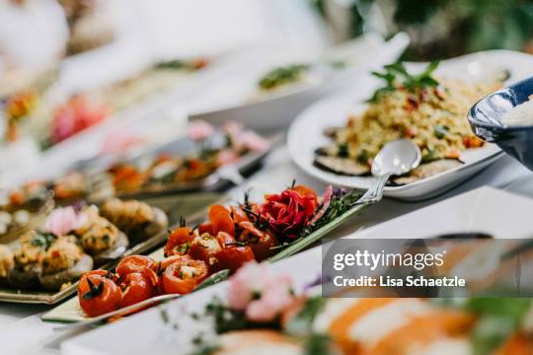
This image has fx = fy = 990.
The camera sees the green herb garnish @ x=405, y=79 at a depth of one hundred eighteen centimetres.
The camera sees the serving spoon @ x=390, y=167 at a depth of one hundred eight centimetres.
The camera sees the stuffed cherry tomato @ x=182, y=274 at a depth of ninety-five centimetres.
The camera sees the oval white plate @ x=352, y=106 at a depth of one hundred thirty-five centimetres.
